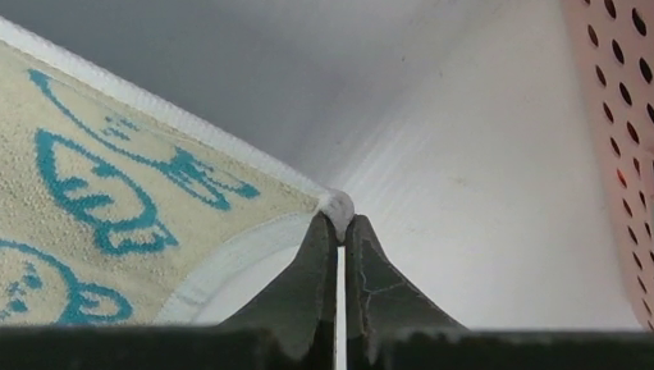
If you stretched a string from pixel (405,302) straight to the towel located at (1,187), how long would it be? about 15.3cm
Which one is farther, camera-wise: pixel (585,245) or pixel (405,302)? pixel (585,245)
How far is pixel (457,46) away from pixel (64,227)? about 15.0cm
how far away is the towel located at (1,187) from the camera in this shot about 18.3cm
Is the gap between the camera and pixel (358,24) smaller than 7.6cm? no
